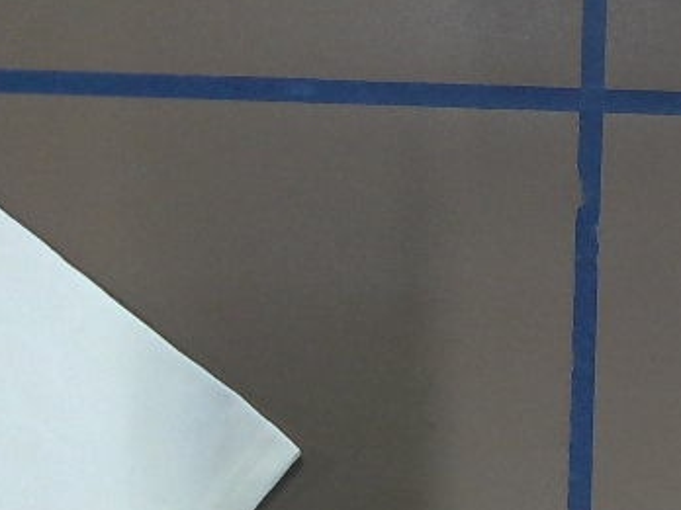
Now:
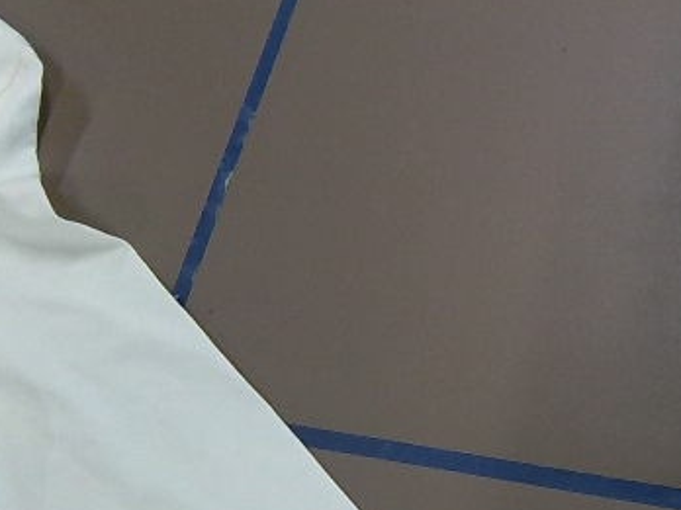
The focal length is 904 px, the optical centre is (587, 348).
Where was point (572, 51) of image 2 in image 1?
out of view
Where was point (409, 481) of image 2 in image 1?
out of view
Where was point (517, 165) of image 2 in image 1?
out of view
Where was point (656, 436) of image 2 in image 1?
[264, 21]
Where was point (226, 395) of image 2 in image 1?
out of view
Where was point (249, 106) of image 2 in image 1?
out of view
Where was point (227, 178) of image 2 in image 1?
out of view
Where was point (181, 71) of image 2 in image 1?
out of view
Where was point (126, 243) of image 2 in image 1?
out of view
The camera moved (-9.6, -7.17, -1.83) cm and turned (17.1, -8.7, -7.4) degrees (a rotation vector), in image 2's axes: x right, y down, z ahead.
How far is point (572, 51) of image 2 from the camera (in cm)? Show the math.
Match in image 1: out of view, so can't triangulate
Depth ≈ 51.2 cm
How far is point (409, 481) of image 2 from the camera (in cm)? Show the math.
Match in image 1: out of view, so can't triangulate
Depth ≈ 44.0 cm
